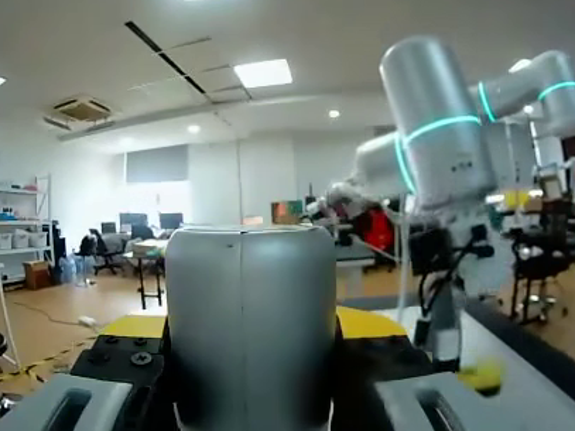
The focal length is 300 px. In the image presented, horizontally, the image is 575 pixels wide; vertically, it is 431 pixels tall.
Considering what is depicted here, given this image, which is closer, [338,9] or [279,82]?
[338,9]

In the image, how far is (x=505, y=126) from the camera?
12.596 feet

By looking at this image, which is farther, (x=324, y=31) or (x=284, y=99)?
(x=284, y=99)

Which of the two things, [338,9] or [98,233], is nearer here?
[338,9]

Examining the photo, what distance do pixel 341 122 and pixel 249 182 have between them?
6.175ft

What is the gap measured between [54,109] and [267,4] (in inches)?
129.94

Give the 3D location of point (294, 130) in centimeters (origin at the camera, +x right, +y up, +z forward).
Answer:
(13.2, 142.6, 491.9)

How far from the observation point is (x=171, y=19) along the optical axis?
1921 millimetres

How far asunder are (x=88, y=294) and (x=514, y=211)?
611.7 centimetres

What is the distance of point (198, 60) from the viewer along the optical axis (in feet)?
8.85

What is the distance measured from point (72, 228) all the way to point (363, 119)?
5471 millimetres

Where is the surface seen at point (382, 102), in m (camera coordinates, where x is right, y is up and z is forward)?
(1.464, 1.663, 4.136)

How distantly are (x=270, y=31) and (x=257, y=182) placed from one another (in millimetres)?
2829

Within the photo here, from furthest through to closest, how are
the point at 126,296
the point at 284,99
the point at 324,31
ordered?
the point at 284,99
the point at 126,296
the point at 324,31

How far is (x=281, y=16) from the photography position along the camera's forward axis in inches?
83.71

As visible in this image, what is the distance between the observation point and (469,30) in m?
2.21

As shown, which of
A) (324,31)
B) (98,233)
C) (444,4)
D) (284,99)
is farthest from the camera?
(98,233)

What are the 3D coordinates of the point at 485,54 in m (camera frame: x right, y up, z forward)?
(2.476, 1.830, 2.652)

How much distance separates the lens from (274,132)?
16.141ft

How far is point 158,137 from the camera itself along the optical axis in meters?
4.74

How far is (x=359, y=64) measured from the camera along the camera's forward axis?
3100 millimetres

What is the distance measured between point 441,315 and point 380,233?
4333mm

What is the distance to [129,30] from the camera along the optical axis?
191.4 centimetres
